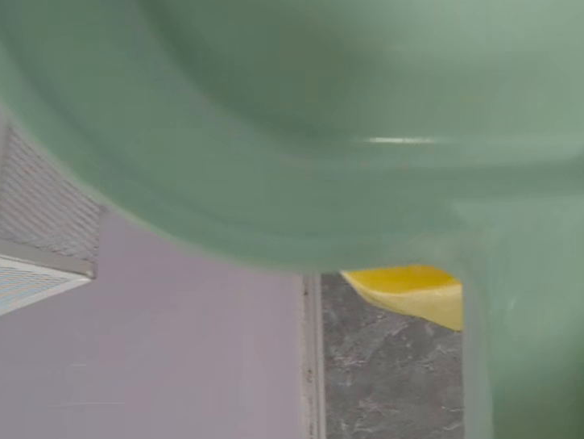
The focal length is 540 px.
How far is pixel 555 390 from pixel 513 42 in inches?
2.30

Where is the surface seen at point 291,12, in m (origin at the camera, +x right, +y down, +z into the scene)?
(0.001, -0.032, 0.098)

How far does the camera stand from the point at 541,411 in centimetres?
7.9

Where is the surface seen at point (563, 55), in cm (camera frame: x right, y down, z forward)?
(5.0, -2.9, 9.3)

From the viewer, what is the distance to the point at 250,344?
63.0 cm

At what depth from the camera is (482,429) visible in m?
0.077

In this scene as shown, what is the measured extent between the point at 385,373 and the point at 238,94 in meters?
0.467

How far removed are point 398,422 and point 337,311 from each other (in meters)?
0.133

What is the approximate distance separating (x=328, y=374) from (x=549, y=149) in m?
0.512

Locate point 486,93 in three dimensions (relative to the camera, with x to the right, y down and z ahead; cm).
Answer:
(3.6, -2.2, 9.7)

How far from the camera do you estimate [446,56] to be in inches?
3.80

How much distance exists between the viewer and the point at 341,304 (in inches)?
23.22

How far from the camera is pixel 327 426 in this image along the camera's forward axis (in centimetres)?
56.6

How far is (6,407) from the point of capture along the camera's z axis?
47.8 cm

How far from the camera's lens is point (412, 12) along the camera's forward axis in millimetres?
95

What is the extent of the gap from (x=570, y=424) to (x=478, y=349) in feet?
0.072

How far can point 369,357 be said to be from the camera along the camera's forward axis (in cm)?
54.7

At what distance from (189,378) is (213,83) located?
1.676ft
